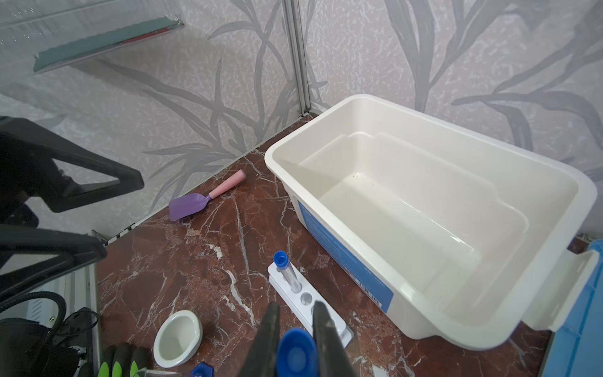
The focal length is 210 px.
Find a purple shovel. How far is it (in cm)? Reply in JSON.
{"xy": [187, 204], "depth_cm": 53.1}
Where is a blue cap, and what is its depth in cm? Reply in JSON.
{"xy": [296, 351], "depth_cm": 7.2}
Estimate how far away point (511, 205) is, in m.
0.28
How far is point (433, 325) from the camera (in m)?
0.17
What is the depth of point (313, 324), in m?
0.08
